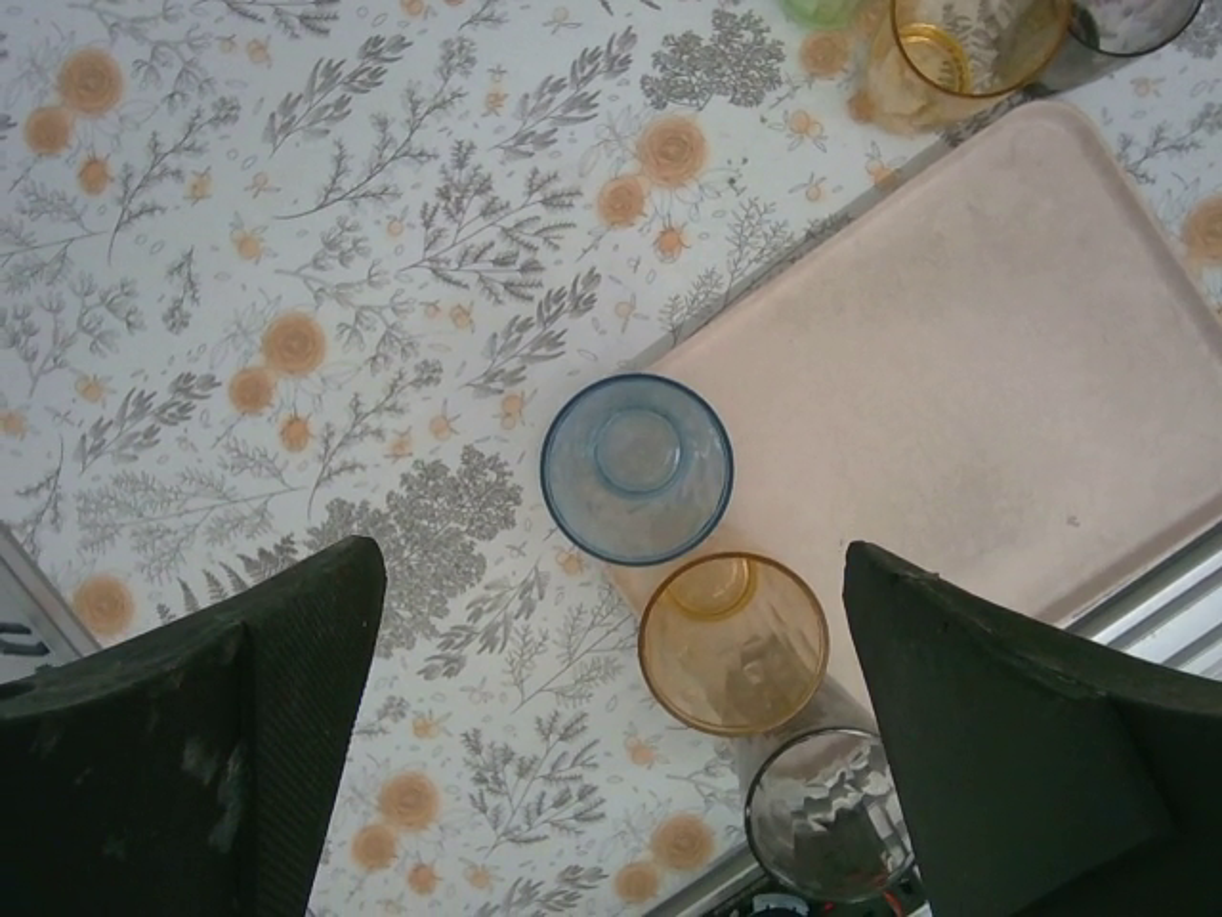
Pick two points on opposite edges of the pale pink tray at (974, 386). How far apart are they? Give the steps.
Actual span ≈ 27.5 cm
Opposite edges: (843, 232), (1091, 604)
Span in the image = √((1091 - 843)² + (604 - 232)²) = 447 px
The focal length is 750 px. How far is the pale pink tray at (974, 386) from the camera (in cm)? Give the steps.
Distance from the camera = focal length · actual span / span in the image = 750 · 27.5 / 447 = 46.1 cm
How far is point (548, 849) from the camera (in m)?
0.491
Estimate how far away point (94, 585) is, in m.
0.488
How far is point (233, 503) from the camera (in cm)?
47.9
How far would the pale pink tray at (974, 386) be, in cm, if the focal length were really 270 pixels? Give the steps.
Distance from the camera = focal length · actual span / span in the image = 270 · 27.5 / 447 = 16.6 cm
